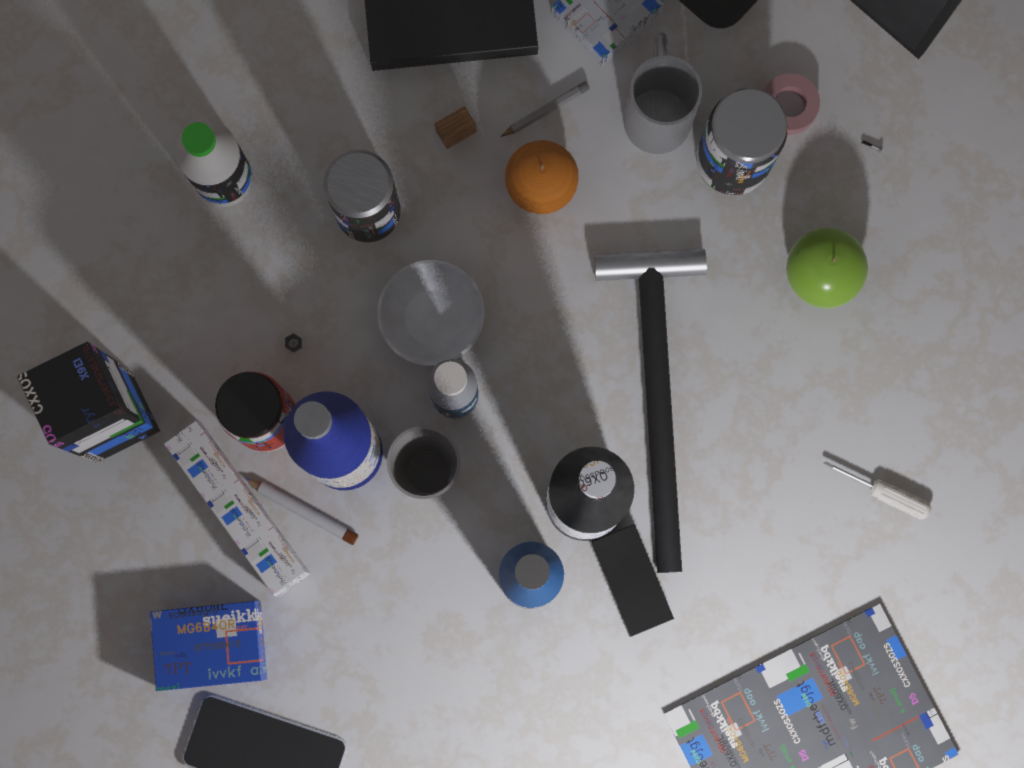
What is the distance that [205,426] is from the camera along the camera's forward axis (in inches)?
72.92

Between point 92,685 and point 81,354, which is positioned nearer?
point 81,354

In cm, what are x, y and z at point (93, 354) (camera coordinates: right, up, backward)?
(-37.5, 2.6, -166.7)

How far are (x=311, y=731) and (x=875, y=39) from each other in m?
0.897

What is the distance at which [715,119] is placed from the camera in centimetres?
175.1

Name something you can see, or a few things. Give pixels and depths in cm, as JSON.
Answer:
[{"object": "bottle", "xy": [531, 575], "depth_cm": 160.3}, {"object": "can", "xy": [362, 195], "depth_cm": 175.7}]

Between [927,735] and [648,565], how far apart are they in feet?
1.037

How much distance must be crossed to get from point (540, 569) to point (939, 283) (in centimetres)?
55.0

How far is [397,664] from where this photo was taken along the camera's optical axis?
5.977 ft

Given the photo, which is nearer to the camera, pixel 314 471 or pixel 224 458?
pixel 314 471

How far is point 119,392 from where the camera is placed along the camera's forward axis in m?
1.708

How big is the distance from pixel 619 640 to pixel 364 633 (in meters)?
0.250

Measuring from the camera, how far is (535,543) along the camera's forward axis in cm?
169.5

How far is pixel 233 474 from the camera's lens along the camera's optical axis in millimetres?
1799

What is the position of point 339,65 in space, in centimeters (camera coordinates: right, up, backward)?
(-17.6, 32.5, -190.0)

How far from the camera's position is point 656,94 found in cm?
189.1

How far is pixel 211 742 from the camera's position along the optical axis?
1804 mm

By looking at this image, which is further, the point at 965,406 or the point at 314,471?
the point at 965,406
